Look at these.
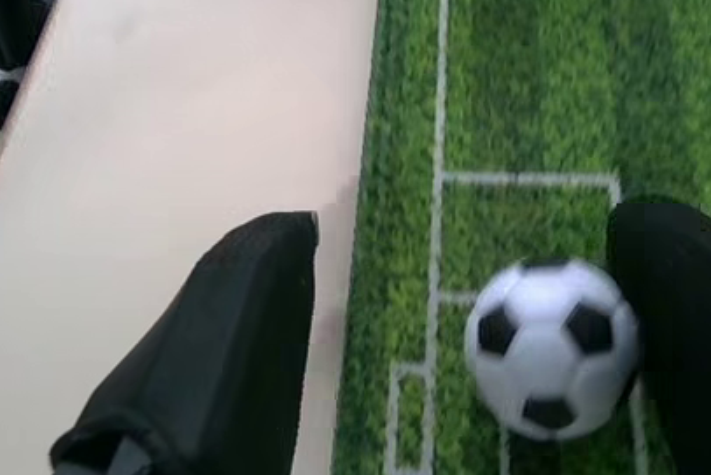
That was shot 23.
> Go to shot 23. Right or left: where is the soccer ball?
Right.
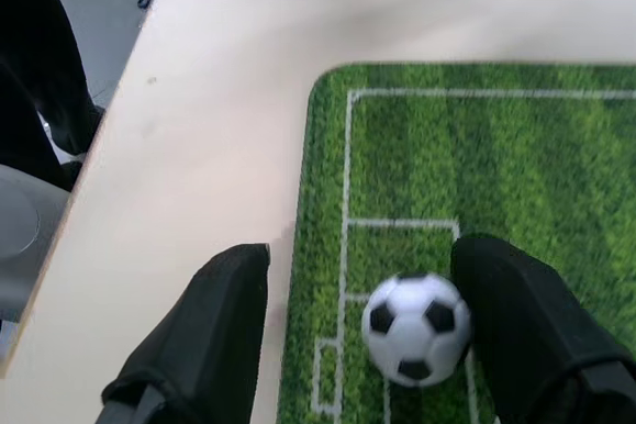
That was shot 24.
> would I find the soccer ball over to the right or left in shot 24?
Right.
